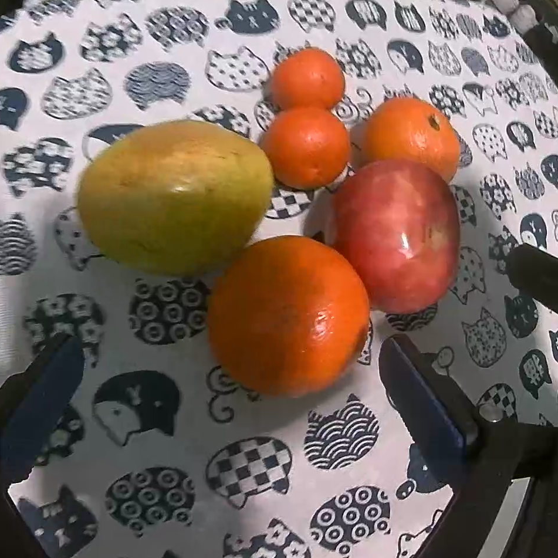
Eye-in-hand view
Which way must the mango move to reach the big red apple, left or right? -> Right.
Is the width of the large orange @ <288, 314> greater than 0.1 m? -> No.
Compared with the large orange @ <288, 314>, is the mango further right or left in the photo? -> Left.
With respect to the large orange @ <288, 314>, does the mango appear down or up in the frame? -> Up.
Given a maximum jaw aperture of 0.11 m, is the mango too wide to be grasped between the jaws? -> No.
